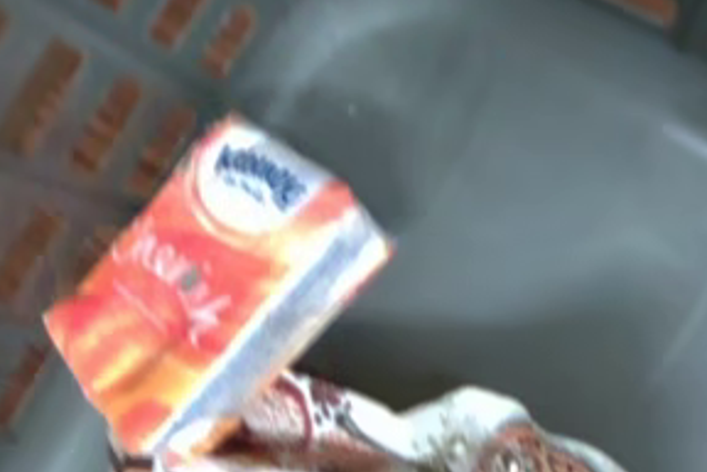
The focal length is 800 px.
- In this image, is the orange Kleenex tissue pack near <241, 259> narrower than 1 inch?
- no
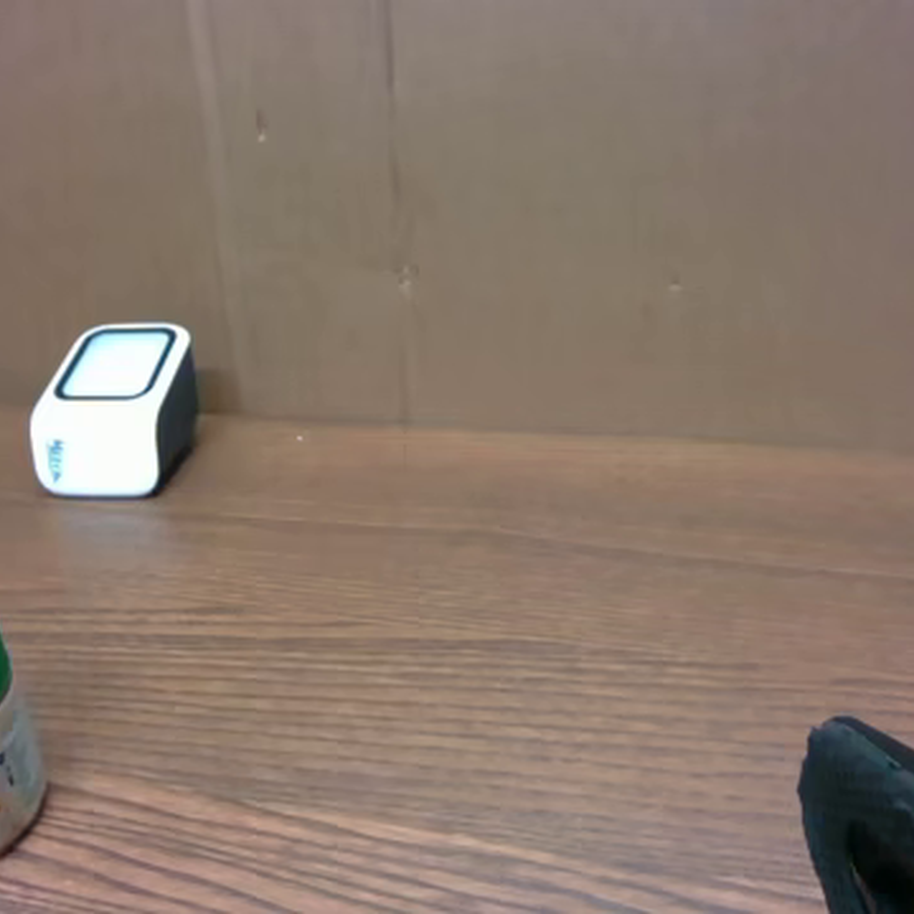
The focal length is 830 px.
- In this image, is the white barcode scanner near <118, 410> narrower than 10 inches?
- yes
